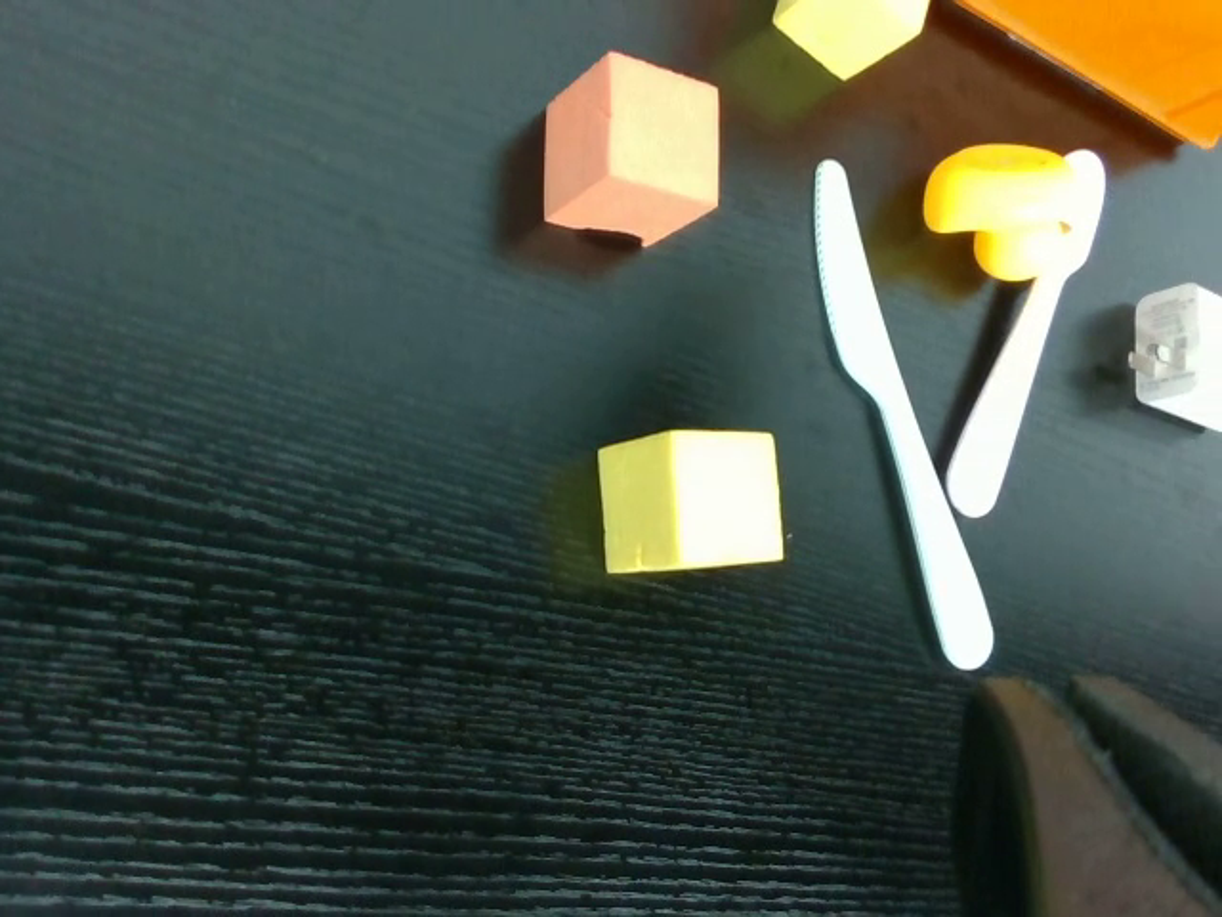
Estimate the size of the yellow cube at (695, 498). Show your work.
Real size ~ 5.1 cm
Opposite edges: (603, 505), (778, 492)
Size in the image = sqrt((778 - 603)**2 + (505 - 492)**2) = 175 px
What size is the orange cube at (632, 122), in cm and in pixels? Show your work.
Real size ~ 5.0 cm
Opposite edges: (632, 58), (632, 234)
Size in the image = 234 - 58 = 176 px
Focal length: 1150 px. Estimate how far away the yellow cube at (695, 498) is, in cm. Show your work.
Depth = focal length * real size / size in the image = 1150 * 5.1 / 175 = 33.5 cm
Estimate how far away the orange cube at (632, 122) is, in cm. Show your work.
Depth = focal length * real size / size in the image = 1150 * 5.0 / 176 = 32.7 cm
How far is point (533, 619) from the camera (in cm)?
32.3
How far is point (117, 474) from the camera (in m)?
0.27
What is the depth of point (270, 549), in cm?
28.7
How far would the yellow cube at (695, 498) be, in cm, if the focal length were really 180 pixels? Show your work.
Depth = focal length * real size / size in the image = 180 * 5.1 / 175 = 5.2 cm
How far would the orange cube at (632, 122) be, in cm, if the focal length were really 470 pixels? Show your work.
Depth = focal length * real size / size in the image = 470 * 5.0 / 176 = 13.4 cm
